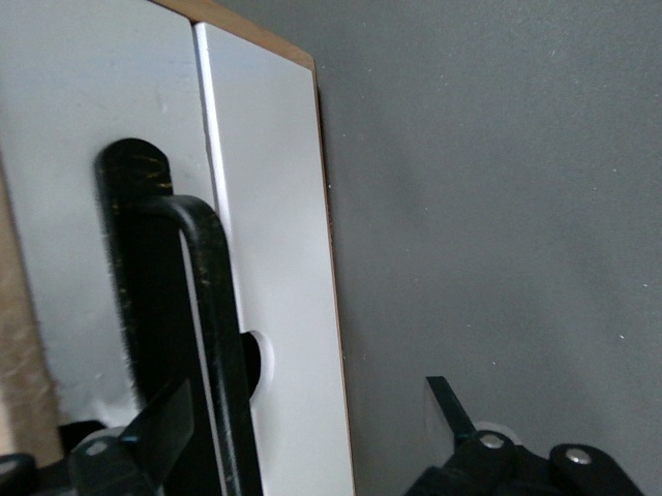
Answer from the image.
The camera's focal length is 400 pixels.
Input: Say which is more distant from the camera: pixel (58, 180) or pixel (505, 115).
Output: pixel (505, 115)
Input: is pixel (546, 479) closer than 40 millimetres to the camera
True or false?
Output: False
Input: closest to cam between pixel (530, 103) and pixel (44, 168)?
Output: pixel (44, 168)
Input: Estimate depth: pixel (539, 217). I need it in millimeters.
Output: 233
